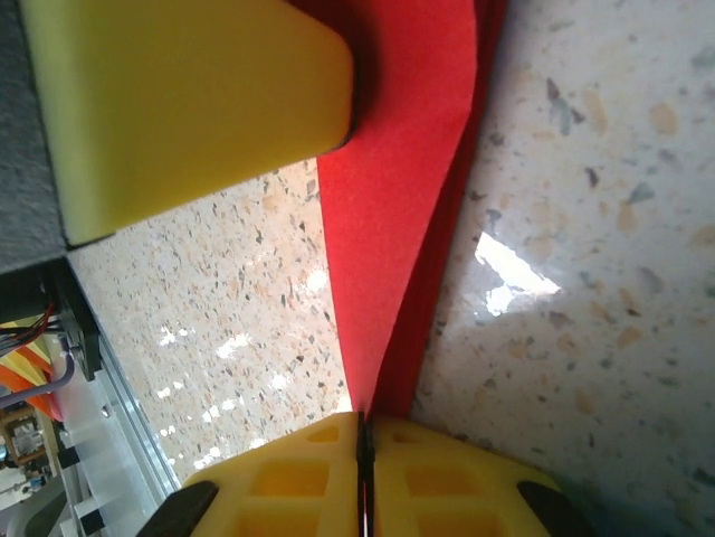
What's the range from the camera to the point at (430, 486)?
(a) 431 mm
(b) 235 mm
(c) 70 mm
(d) 128 mm
c
Can you tell how far the point at (141, 333) is from the camera?
(a) 659 mm
(b) 386 mm
(c) 226 mm
c
Which is closer to the camera if you compare the point at (448, 378) and the point at (651, 44)?
(a) the point at (448, 378)
(b) the point at (651, 44)
b
Taking 100 mm as the threshold, is the point at (674, 58) beyond it from the camera?
(a) Yes
(b) No
b
